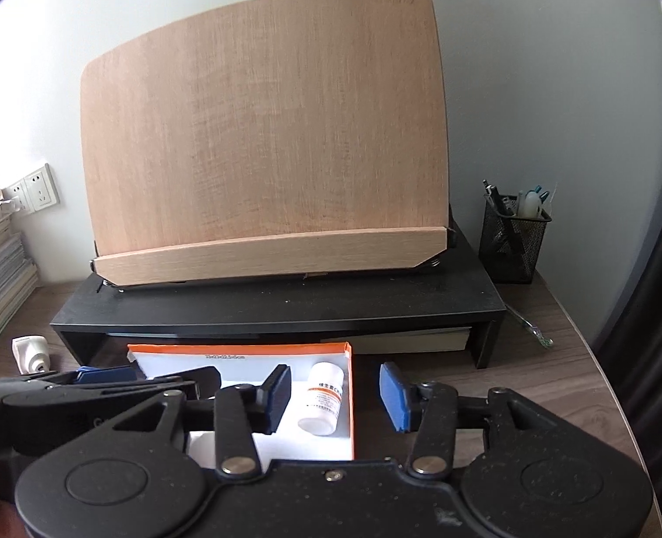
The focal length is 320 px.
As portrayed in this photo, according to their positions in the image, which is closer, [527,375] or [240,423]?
[240,423]

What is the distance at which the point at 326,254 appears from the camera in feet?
0.948

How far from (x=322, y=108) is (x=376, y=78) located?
5.4 centimetres

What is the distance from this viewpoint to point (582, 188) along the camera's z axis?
1.262ft

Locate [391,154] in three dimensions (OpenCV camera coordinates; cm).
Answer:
(5.2, -10.0, 26.9)

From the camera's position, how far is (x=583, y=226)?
0.417 meters

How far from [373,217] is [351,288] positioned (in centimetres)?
6.6

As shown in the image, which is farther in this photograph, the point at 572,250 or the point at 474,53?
the point at 572,250

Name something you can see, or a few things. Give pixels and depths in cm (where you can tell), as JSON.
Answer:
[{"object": "orange-rimmed box", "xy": [347, 407]}, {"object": "counter", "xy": [547, 380], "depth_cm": 25.6}]

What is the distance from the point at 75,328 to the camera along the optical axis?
281 millimetres

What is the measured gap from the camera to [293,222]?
29.5cm

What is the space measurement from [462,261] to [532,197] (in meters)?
0.129

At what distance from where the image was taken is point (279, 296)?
285 millimetres

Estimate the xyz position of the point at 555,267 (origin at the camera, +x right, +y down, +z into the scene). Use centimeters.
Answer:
(38.1, -1.0, 46.1)

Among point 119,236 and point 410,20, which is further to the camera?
point 119,236

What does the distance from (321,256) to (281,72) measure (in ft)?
0.566

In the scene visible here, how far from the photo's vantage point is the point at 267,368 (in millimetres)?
282

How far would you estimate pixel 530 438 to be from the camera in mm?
55
